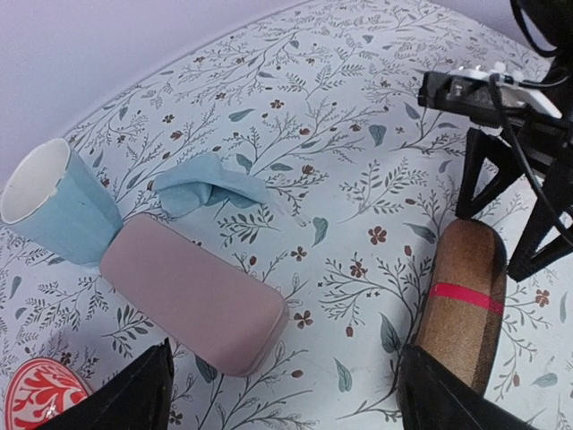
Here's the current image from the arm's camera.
Would the hand remain short of the pink case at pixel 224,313 following a 4 cm forward move along its axis?
(1) No
(2) Yes
-> (2)
Say how the jaws should travel, in their own frame, to arrive at the light blue cup.
(1) 16.3 cm right / 1.6 cm up / 9.7 cm forward
(2) 16.3 cm left / 1.6 cm up / 9.7 cm forward
-> (2)
Sideways distance, fingertips to the pink case?
(1) 4.2 cm right
(2) 4.2 cm left
-> (2)
How would the gripper need to translate, in its own coordinates, for its tips to touch the red patterned dish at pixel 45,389?
(1) 20.0 cm left / 12.0 cm up / 2.6 cm forward
(2) 20.0 cm left / 12.0 cm down / 2.6 cm forward
(3) 20.0 cm right / 12.0 cm up / 2.6 cm forward
(4) 20.0 cm right / 12.0 cm down / 2.6 cm forward
-> (2)
The blue cloth at pixel 198,183 sideways from the fingers: how far?
(1) 7.9 cm right
(2) 7.9 cm left
-> (2)
The blue cloth at pixel 198,183: how far in front of the fingers, along the direction the hand points?
(1) 6.9 cm
(2) 19.2 cm
(3) 11.5 cm
(4) 4.1 cm
-> (2)
